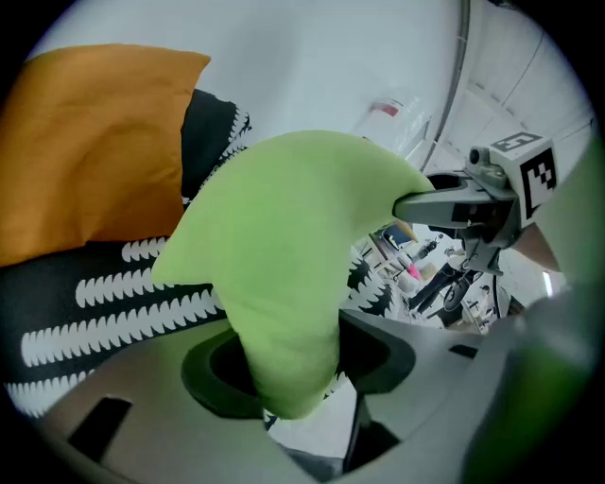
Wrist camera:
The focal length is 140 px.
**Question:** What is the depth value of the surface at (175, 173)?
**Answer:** 18.8 centimeters or so.

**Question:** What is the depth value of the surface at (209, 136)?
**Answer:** 27.3 centimeters or so.

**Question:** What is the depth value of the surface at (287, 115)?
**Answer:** 42.5 centimeters or so.

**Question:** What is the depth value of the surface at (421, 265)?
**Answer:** 286.4 centimeters or so.

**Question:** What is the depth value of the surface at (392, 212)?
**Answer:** 12.3 centimeters or so.

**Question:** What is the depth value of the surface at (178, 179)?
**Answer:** 19.8 centimeters or so.

